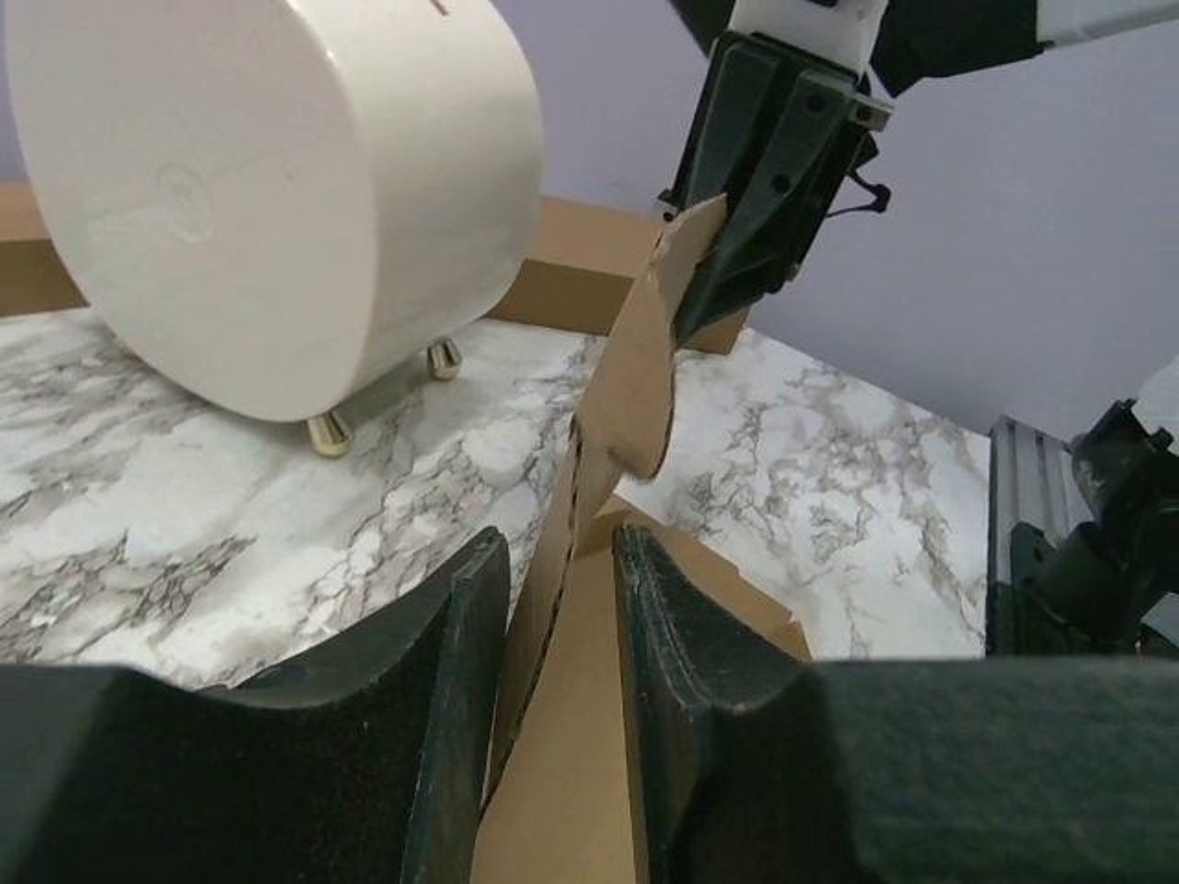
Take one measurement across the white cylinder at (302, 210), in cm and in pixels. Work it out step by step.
True size: about 27.4 cm
Edges: (43, 210), (536, 210)
Size in pixels = 536 - 43 = 493 px
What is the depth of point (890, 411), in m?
0.704
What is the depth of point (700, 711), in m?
0.042
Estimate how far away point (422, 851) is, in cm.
7.1
